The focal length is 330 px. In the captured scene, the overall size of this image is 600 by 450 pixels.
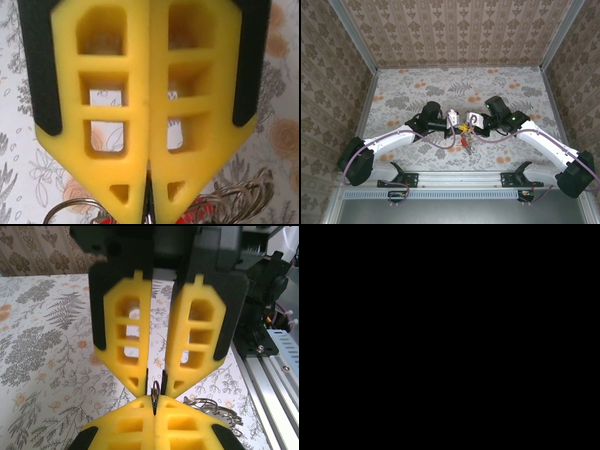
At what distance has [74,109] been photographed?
0.070 m

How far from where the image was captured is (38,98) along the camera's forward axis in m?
0.068

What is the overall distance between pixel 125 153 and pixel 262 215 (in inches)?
9.39

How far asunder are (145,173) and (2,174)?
0.742ft

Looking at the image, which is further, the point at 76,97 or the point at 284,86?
the point at 284,86

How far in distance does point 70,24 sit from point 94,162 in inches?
1.21

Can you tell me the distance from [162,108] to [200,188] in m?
0.023

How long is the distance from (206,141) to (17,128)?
0.242 meters

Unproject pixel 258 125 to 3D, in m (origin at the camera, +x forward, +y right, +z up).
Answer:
(0.310, 0.104, -0.013)

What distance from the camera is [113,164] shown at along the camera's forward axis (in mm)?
75

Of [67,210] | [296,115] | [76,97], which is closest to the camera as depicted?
[76,97]

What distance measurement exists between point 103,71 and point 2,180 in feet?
0.765

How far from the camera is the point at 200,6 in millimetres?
68

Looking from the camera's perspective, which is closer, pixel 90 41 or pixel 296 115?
pixel 90 41

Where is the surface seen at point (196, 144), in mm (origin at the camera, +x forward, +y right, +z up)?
(81, 12, -8)

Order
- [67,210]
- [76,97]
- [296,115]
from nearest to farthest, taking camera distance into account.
[76,97] → [67,210] → [296,115]

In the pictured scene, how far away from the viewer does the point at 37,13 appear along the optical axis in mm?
63

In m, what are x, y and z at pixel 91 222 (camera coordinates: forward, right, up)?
(0.256, -0.046, -0.088)

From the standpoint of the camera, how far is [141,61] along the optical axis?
0.068 m

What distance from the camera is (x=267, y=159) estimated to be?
0.977ft

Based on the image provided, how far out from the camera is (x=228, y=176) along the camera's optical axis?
0.286m

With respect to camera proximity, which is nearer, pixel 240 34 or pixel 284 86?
pixel 240 34

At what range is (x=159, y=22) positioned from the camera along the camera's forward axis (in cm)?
6.7
